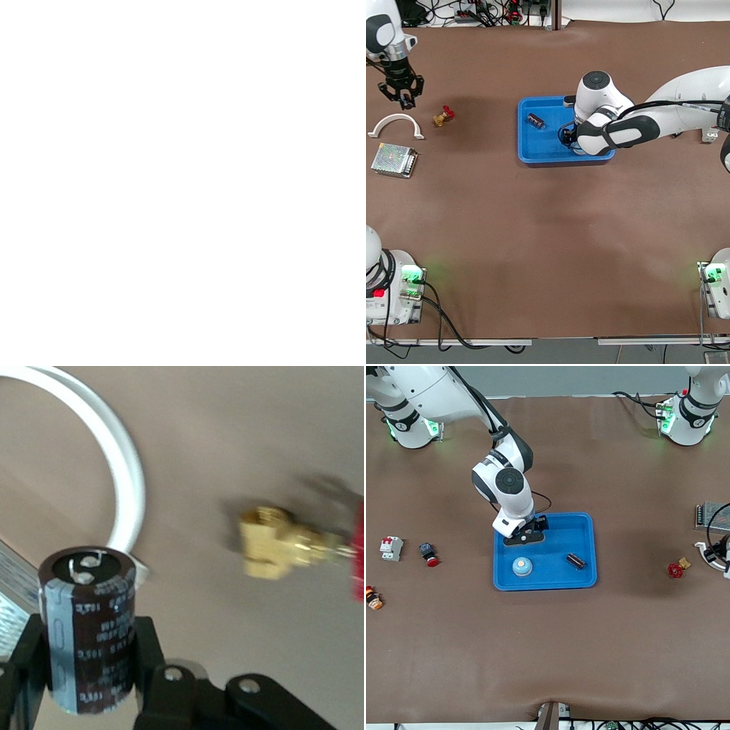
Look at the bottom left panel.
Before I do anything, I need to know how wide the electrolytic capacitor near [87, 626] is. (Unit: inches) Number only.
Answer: 1.1
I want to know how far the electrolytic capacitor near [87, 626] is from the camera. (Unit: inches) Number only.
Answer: 4.9
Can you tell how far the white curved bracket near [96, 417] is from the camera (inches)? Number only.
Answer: 9.1
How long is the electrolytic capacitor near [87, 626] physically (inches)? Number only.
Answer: 2.1
